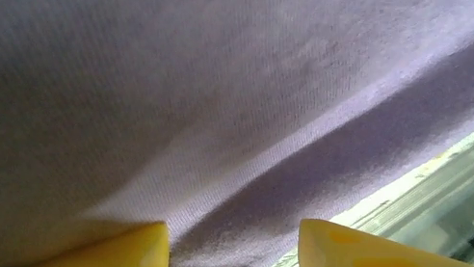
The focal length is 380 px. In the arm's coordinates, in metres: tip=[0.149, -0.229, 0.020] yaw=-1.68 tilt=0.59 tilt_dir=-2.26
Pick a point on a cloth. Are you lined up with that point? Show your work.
Cloth: pixel (250, 44)
Going straight down, the gripper lands at: (224, 223)
Offset right in the picture: about 0.007 m
Offset up in the picture: about 0.051 m
Picture right, in the arm's axes = (cos(yaw), sin(yaw)) = (cos(-1.68), sin(-1.68)) = (-0.109, -0.994)
Picture up, in the arm's axes = (-sin(yaw), cos(yaw)) = (0.994, -0.109)
Move = offset right * picture right + offset up * picture up = 0.007 * (-0.109, -0.994) + 0.051 * (0.994, -0.109) = (0.050, -0.013) m
Goal = tip + move = (0.149, -0.229) + (0.050, -0.013) = (0.199, -0.242) m
Distance to move = sqrt(0.050^2 + (-0.013)^2) = 0.052 m
Lined up (within 0.02 m)? 0.052 >= 0.02, so no
